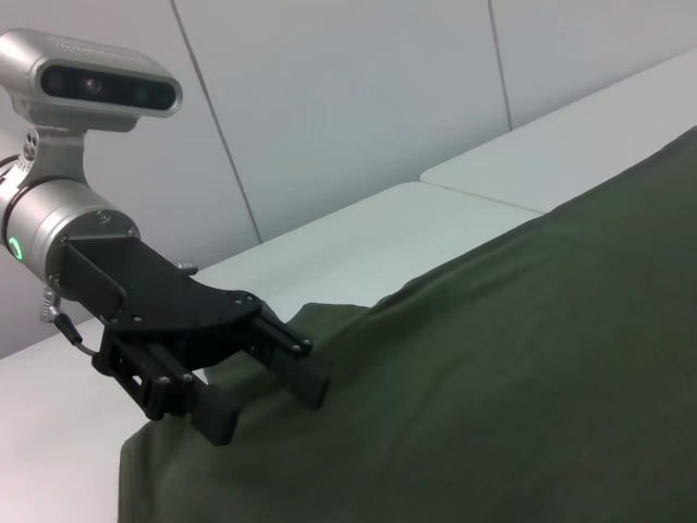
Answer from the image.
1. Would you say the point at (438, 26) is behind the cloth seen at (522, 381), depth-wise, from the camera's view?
Yes.
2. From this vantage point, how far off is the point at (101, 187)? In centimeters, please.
The point at (101, 187) sits about 71.7 centimeters away.
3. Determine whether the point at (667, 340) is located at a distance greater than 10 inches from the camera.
Yes.
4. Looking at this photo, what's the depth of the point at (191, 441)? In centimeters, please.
The point at (191, 441) sits about 45.9 centimeters away.
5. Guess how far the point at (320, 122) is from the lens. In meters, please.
Depth: 0.816 meters.
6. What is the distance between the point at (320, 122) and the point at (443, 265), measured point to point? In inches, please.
They're about 12.0 inches apart.
